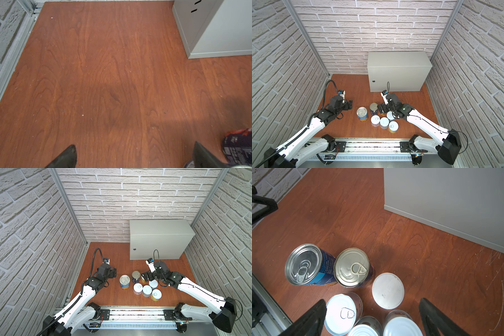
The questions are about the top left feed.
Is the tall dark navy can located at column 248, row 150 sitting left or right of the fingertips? Right.
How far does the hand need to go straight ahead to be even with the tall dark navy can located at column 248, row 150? 62 millimeters.
